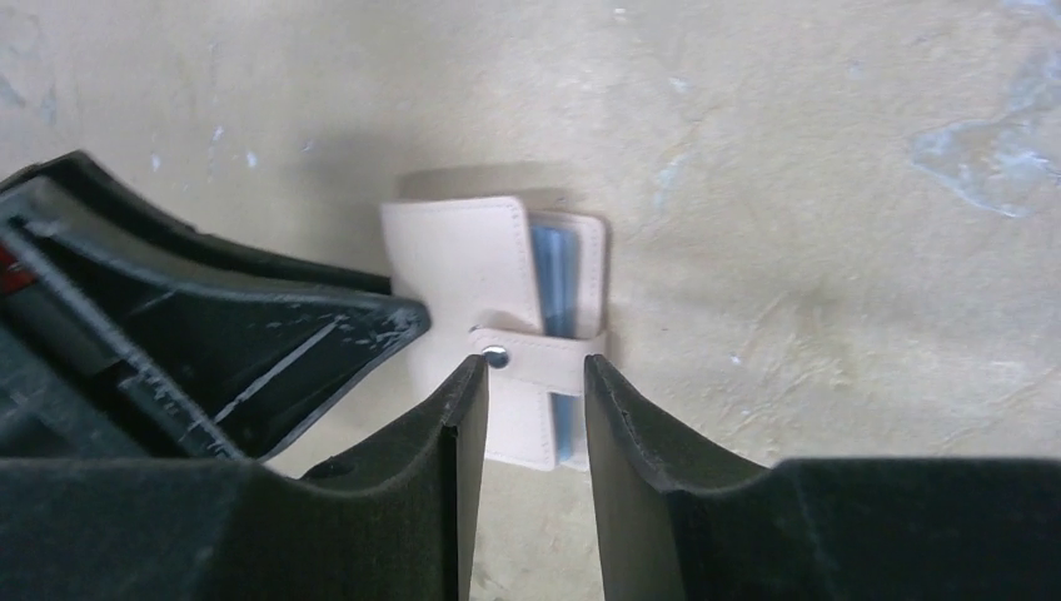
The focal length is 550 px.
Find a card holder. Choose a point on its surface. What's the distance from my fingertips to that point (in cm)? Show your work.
Where the fingertips would meet: at (534, 365), depth ≈ 15.0 cm
Card holder: at (462, 247), depth ≈ 19.0 cm
Forward = object depth - fingertip depth = 19.0 - 15.0 = 4.0 cm
Right of the fingertips ≈ -2.6 cm
Down from the fingertips ≈ -3.7 cm
Total distance = √(forward² + right² + down²) = √(4.0² + (-2.6)² + (-3.7)²) = 6.0 cm
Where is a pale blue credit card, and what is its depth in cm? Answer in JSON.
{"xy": [554, 241], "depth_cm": 18.6}
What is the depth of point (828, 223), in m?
0.157
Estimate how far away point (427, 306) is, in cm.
21.2
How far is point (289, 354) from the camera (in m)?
0.182
